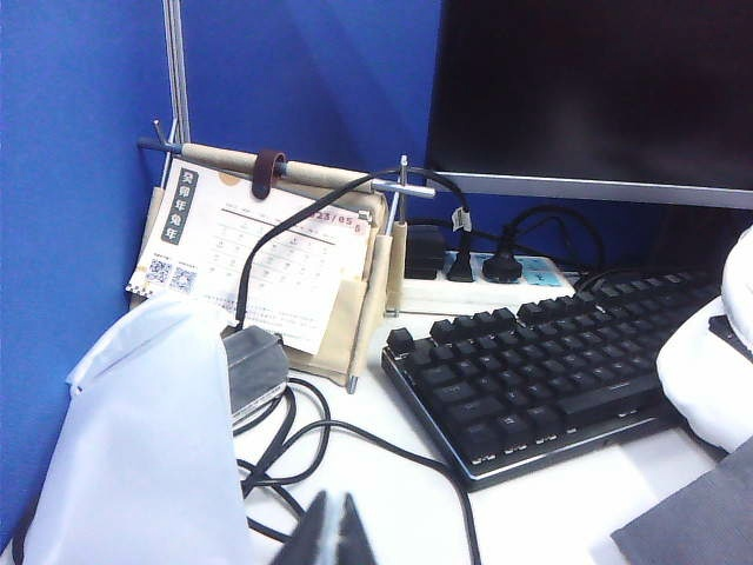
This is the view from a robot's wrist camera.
Input: For the black keyboard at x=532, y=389, what's the left/right correction for the gripper?
Output: Right 107 mm
Input: Along the gripper's pointing direction, would the black keyboard lie beyond a 100 mm advance? (Y/N)
Output: Y
